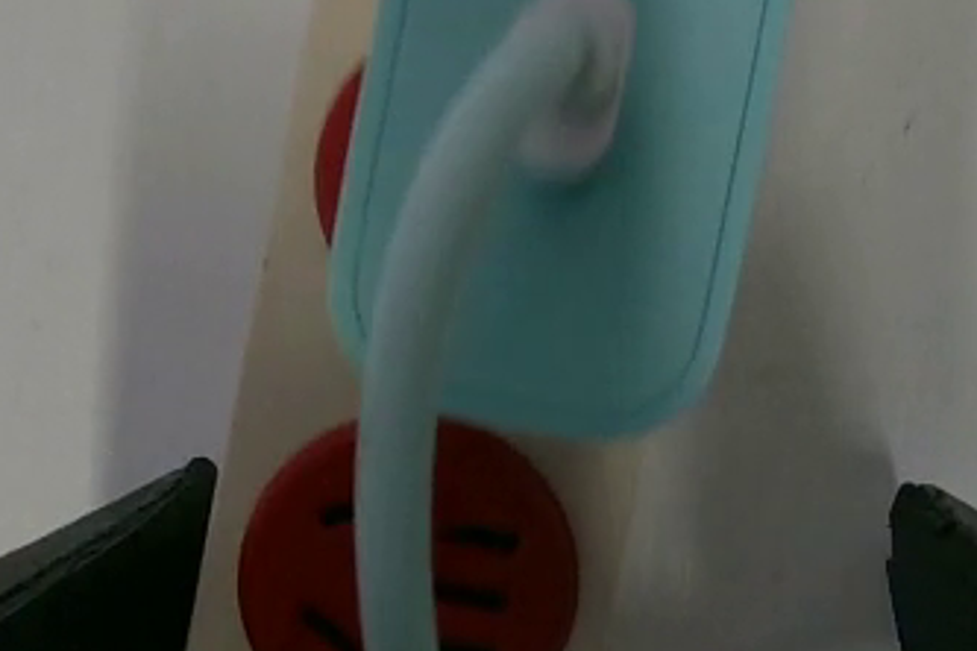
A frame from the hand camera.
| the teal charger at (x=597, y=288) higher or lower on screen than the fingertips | higher |
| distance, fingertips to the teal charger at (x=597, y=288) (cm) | 7.6 |
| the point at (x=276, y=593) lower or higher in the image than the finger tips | lower |
